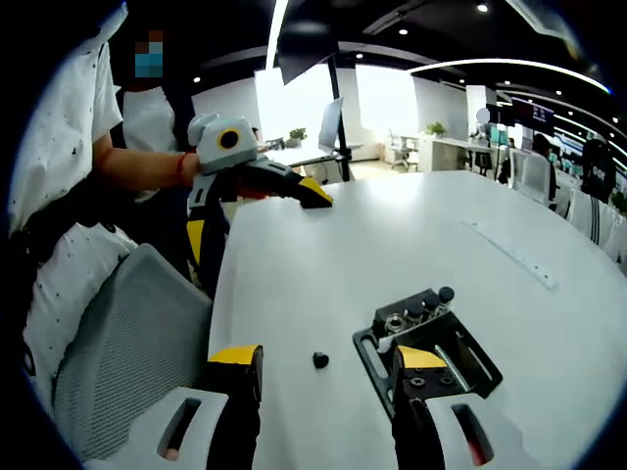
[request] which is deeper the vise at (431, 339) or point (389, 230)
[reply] point (389, 230)
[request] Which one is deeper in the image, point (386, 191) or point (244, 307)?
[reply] point (386, 191)
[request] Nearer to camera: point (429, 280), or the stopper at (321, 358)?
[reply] the stopper at (321, 358)
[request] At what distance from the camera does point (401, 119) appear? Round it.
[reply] ~415 centimetres
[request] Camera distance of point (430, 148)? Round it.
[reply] ~315 centimetres
